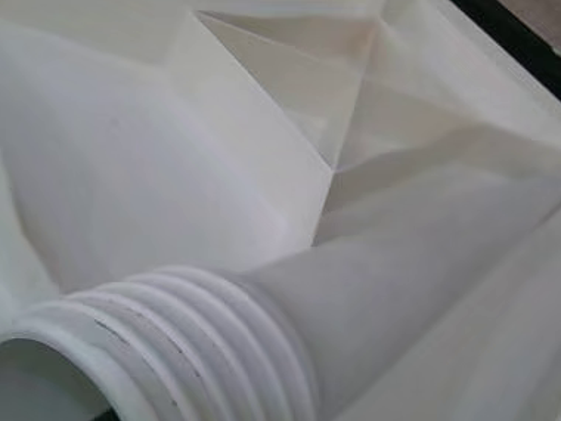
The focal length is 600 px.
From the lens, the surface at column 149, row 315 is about 68 millimetres away.
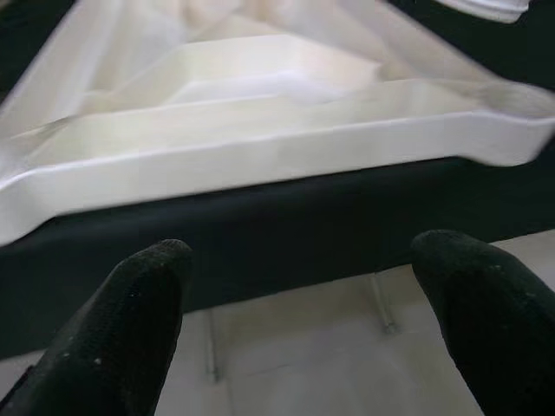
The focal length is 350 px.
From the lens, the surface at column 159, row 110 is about 211 millimetres away.
